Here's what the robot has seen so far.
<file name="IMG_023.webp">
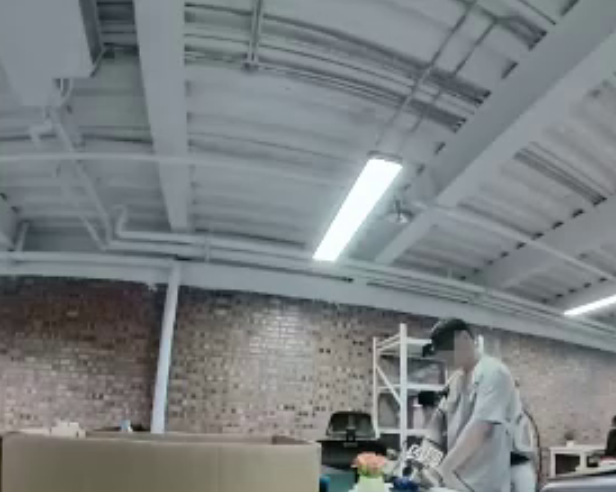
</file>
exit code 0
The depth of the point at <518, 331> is 4.12 m.
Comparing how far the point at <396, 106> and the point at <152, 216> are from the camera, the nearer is the point at <396, 106>.
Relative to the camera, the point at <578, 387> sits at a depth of 4.06 m.
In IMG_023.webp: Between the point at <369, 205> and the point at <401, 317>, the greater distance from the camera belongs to the point at <401, 317>.
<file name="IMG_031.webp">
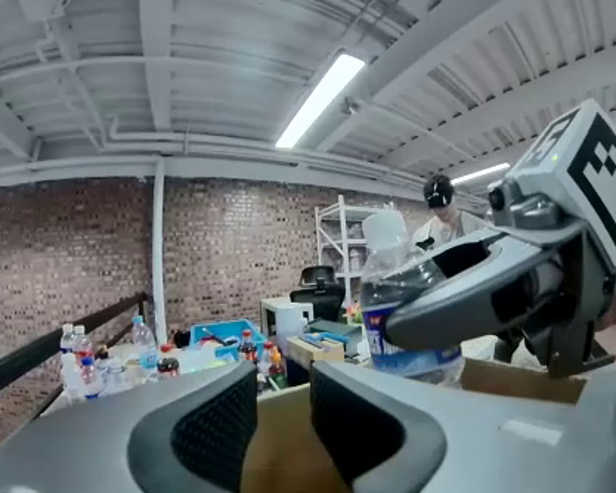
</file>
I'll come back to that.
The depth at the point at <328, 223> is 3.39 m.
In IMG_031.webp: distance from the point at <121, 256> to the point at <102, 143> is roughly 1.29 m
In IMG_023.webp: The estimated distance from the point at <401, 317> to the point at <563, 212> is 2.00 m.
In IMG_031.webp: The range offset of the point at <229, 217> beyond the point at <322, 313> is 0.72 m.
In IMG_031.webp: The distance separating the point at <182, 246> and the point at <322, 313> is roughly 1.77 m.
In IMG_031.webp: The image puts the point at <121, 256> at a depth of 2.01 m.
